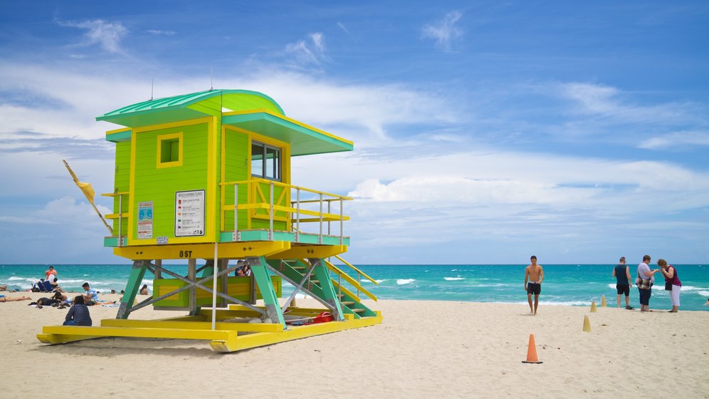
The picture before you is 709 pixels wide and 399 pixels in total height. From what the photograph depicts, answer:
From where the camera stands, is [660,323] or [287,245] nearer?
[287,245]

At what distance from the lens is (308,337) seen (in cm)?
1453

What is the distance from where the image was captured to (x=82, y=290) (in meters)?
50.1

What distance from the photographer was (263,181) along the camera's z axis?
1381 centimetres

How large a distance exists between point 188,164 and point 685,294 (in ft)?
151

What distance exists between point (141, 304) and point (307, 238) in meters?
4.55

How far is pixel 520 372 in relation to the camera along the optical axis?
10.6 m

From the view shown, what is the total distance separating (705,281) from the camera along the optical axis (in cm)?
7231

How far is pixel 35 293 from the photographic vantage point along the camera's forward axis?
34157 mm

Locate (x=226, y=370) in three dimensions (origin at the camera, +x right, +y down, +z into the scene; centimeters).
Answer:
(-226, 301, 1082)

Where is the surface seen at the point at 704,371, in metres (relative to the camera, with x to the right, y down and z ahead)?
(6.20, 3.05, 10.88)

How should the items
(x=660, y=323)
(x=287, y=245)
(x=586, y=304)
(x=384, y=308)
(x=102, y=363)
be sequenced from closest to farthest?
(x=102, y=363), (x=287, y=245), (x=660, y=323), (x=384, y=308), (x=586, y=304)

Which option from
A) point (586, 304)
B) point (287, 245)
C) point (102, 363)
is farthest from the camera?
point (586, 304)

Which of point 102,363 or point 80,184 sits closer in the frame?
point 102,363

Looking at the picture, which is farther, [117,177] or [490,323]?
[490,323]

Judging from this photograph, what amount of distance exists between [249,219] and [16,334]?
754 cm

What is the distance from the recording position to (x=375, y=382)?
9.83m

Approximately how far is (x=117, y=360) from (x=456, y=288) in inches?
2040

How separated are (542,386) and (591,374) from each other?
1.49m

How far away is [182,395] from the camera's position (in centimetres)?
906

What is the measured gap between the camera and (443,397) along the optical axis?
28.8 feet

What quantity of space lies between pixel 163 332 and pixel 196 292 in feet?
11.2

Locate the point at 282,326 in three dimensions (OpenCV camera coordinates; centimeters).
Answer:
(-160, 283, 1365)
